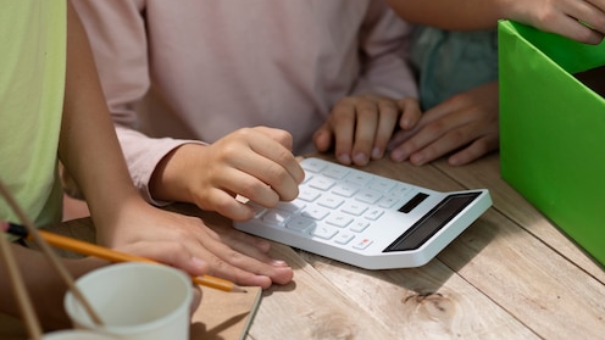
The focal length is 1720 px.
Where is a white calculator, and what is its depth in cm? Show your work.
Location: (366, 218)
Edges: (234, 223), (476, 218)
Size in the image = sqrt((476 - 234)**2 + (223 - 218)**2) = 242 px
Real size ~ 19.9 cm
Distance = focal length * real size / size in the image = 1720 * 19.9 / 242 = 141.4 cm
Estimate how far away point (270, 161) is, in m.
1.423
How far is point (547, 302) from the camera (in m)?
1.330
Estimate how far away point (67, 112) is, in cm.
146.7
